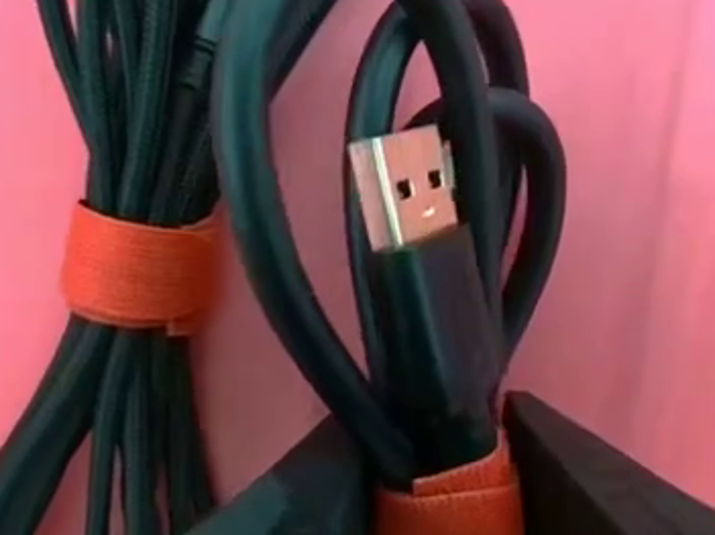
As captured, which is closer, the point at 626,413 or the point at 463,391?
the point at 463,391

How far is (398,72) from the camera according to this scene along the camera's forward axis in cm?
8.7

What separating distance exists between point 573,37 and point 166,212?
77mm

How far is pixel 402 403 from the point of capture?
8.3 centimetres

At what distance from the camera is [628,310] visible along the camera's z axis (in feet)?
0.390

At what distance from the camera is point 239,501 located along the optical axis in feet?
0.219

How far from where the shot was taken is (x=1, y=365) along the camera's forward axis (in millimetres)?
119

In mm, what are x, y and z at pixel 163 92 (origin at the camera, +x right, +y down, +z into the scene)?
(-27, -25, 95)

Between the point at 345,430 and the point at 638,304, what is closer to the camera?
the point at 345,430

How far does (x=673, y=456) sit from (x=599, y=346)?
25 millimetres

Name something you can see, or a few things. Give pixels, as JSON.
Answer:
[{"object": "black cable", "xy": [129, 265]}, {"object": "red-and-black cable", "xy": [404, 247]}]

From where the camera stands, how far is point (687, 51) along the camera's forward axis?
0.387ft

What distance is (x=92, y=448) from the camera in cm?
10.0

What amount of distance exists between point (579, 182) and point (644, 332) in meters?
0.030

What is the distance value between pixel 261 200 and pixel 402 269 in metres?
0.019

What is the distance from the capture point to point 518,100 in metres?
0.095

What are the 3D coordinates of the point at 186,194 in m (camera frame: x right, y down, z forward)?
(-0.025, -0.011, 0.098)
